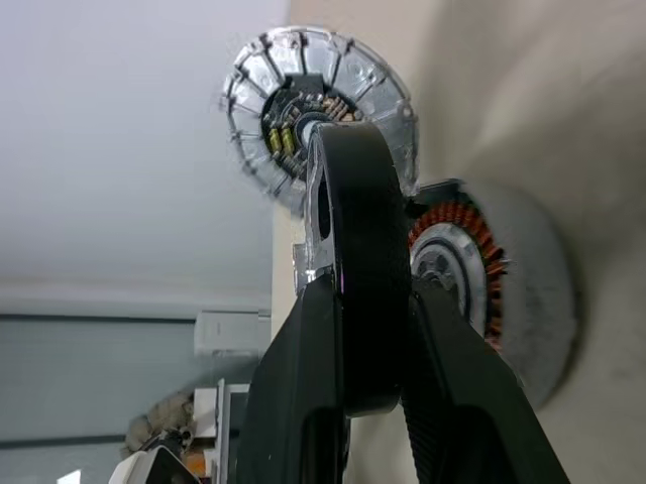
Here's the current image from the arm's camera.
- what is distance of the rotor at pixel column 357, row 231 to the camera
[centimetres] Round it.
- 7 cm
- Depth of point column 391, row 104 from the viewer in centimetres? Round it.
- 15 cm
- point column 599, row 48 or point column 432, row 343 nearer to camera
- point column 432, row 343
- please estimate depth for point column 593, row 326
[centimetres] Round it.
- 11 cm
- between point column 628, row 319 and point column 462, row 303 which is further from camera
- point column 462, row 303
